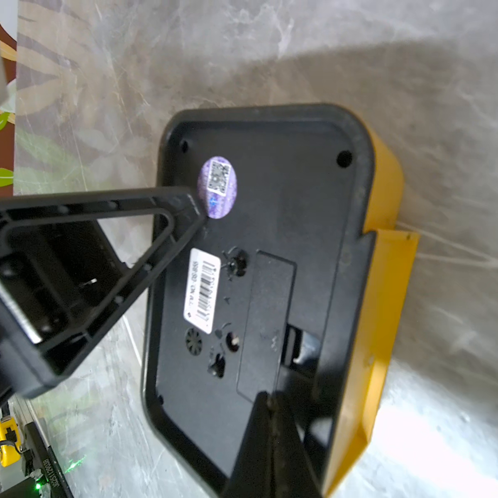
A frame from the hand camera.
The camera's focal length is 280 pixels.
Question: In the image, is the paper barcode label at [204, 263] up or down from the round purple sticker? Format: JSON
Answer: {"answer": "down"}

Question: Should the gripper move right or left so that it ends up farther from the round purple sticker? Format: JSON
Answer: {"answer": "right"}

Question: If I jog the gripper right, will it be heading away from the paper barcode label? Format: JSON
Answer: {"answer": true}

